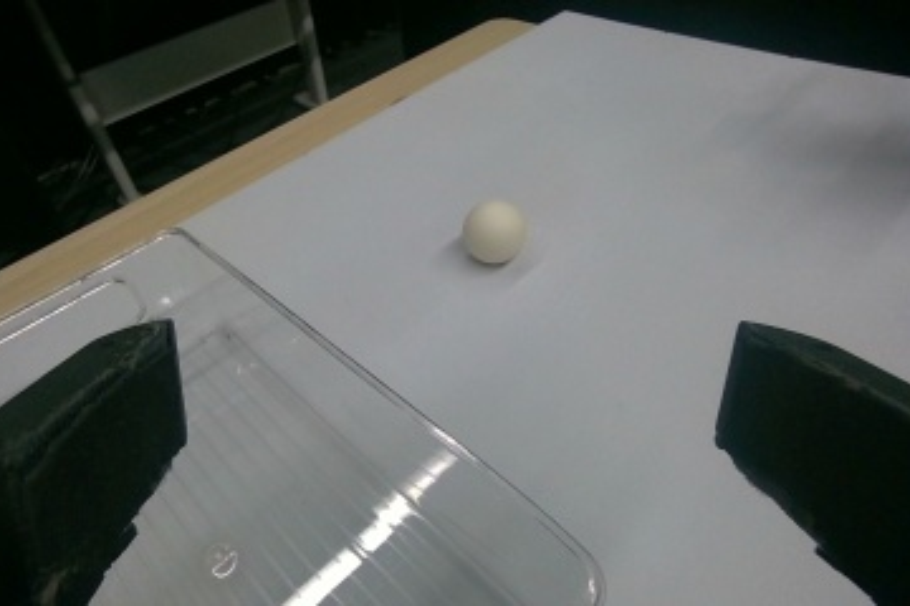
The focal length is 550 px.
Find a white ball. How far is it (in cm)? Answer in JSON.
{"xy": [496, 225], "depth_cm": 33.6}
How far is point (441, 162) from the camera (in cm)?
45.4
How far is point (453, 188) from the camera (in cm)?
42.8
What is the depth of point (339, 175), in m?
0.454
